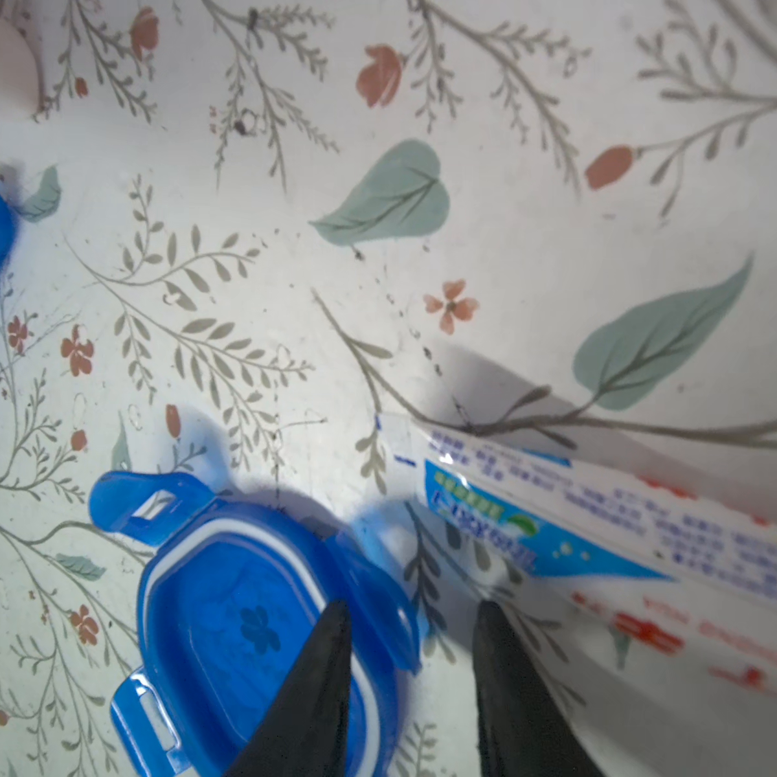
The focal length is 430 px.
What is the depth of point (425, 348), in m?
0.098
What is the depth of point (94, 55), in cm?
13.1
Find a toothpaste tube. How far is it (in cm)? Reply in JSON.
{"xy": [721, 589], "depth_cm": 6.8}
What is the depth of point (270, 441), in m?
0.119
